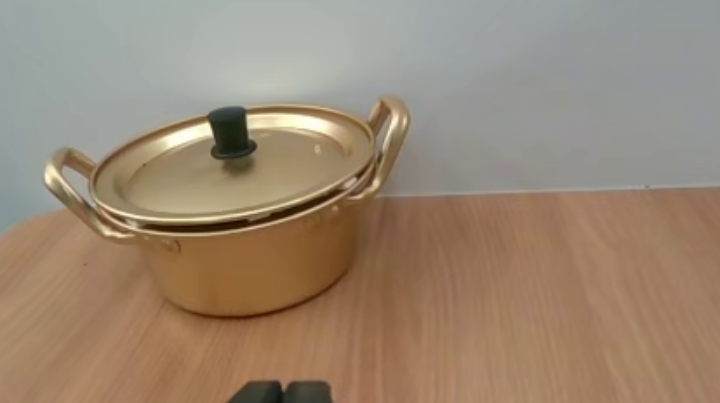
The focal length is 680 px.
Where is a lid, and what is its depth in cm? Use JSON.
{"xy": [233, 162], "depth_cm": 39.7}
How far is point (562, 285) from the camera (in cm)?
38.6
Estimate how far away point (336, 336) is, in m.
0.367
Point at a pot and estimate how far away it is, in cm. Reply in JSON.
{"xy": [240, 204], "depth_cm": 35.1}
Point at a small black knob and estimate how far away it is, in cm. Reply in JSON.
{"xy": [230, 118], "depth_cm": 38.8}
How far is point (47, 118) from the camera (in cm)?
50.4
